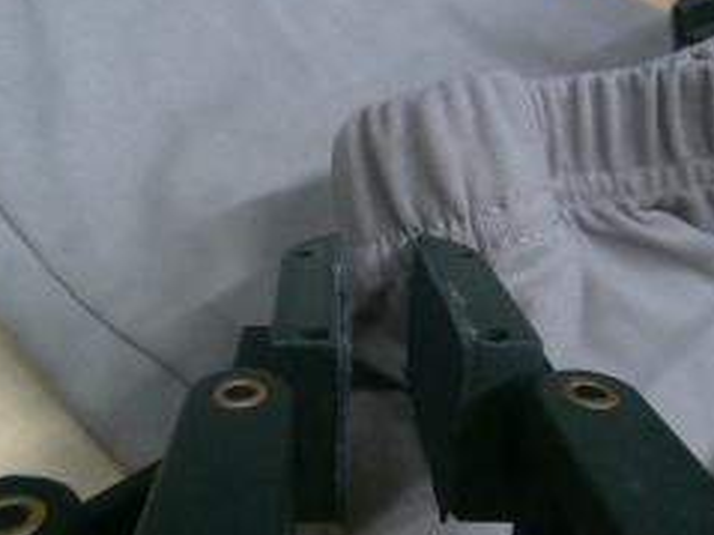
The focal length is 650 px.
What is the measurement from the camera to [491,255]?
0.110 meters

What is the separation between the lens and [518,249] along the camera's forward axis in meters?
0.112

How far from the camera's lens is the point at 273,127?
16.9 centimetres

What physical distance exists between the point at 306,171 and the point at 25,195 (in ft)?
0.217

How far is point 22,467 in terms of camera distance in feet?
0.373

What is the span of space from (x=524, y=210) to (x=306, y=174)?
66 millimetres

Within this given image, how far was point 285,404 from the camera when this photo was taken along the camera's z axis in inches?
2.69

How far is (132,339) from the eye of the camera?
0.431ft

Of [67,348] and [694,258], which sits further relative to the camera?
[694,258]

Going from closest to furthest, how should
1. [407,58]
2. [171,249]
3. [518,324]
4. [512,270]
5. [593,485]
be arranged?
[593,485] → [518,324] → [512,270] → [171,249] → [407,58]

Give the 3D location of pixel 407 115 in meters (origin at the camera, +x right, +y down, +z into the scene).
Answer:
(0.009, -0.026, 0.113)

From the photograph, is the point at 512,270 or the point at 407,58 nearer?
the point at 512,270

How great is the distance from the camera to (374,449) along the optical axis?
0.107 meters

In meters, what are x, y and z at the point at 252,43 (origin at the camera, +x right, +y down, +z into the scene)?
(-0.030, -0.064, 0.184)

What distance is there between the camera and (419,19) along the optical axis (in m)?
0.209

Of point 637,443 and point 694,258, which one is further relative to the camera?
point 694,258

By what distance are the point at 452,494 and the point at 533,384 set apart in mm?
18

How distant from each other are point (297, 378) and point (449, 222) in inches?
1.76

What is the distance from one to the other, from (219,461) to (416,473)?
5.3cm

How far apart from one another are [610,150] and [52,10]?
15.0cm

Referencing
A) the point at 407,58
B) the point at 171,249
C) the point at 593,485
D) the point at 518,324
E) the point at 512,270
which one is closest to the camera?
the point at 593,485

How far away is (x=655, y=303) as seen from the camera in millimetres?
153

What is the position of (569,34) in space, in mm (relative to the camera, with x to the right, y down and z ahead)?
(71, -79, 224)
